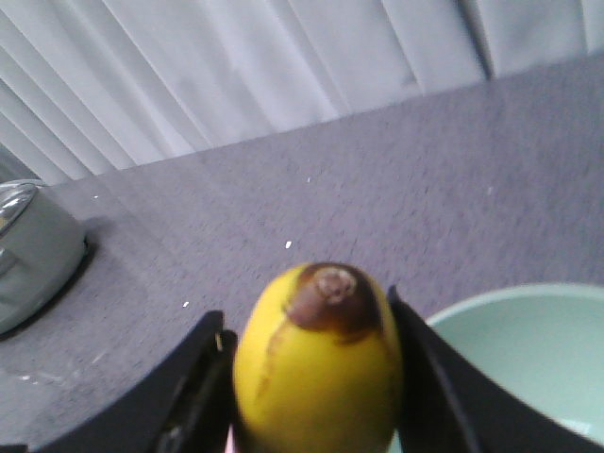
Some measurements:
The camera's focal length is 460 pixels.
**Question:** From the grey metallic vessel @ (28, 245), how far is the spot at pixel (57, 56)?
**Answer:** 36.6 cm.

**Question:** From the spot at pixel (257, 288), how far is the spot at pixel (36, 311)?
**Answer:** 45.0 cm.

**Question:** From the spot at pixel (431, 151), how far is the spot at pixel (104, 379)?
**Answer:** 47.1 cm.

